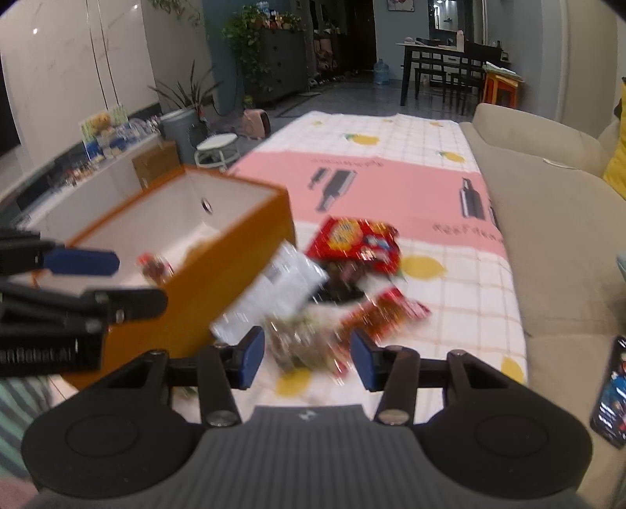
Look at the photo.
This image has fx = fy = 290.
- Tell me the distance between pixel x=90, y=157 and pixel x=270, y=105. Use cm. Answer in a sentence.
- Going straight from pixel x=90, y=157 to pixel x=270, y=105 covers 210.4 centimeters.
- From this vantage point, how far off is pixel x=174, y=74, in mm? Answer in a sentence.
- From the lens, pixel x=174, y=74 is about 1781 millimeters away.
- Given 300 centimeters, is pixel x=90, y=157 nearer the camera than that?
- Yep
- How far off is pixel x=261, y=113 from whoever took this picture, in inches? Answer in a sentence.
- Pixel x=261, y=113 sits 74.9 inches from the camera.
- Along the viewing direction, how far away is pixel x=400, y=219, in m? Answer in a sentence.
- The distance from the camera to pixel x=400, y=219 is 0.448 meters.
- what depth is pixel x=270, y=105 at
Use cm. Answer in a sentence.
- Pixel x=270, y=105 has a depth from the camera of 287.4 centimeters.
